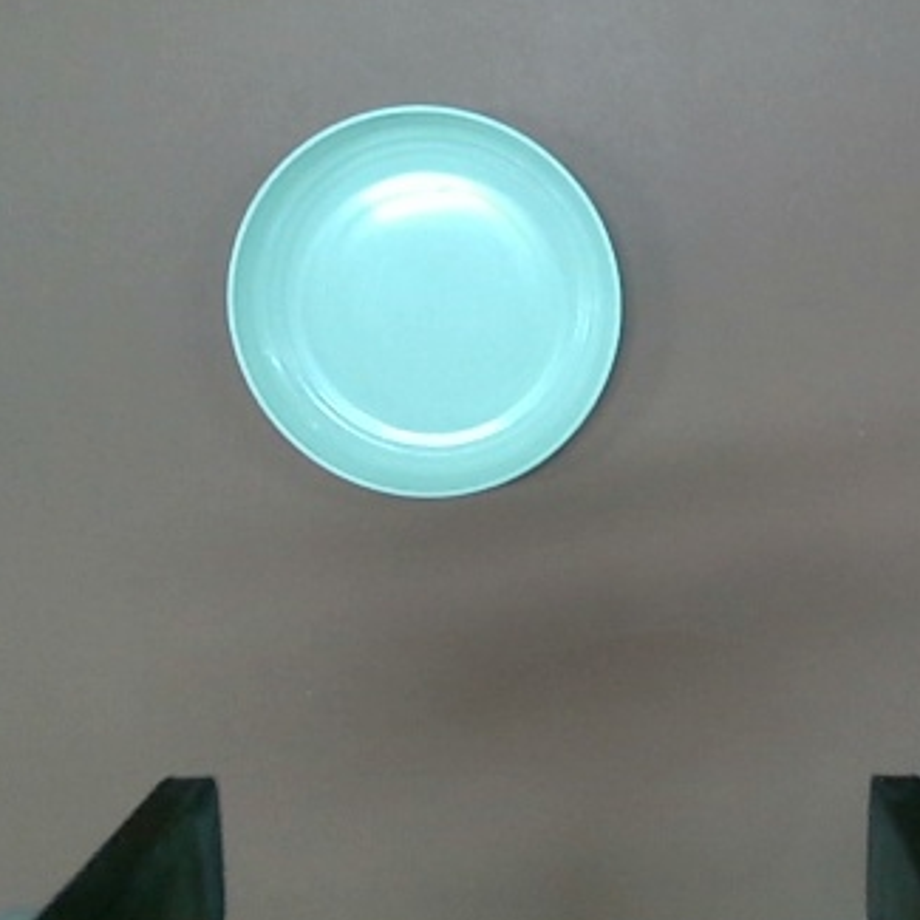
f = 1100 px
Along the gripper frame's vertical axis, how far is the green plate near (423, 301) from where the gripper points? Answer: It's 0.070 m up.
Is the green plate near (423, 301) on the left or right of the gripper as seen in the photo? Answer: My answer: left.
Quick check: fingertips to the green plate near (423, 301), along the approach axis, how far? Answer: Approx. 0.411 m.
